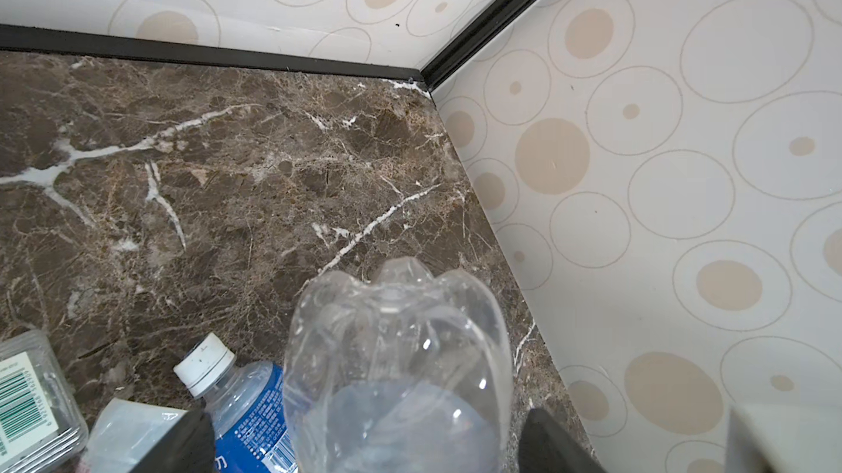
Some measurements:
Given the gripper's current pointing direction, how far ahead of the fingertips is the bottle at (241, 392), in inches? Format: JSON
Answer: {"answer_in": 4.1}
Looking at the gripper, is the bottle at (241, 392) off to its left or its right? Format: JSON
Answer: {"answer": "left"}
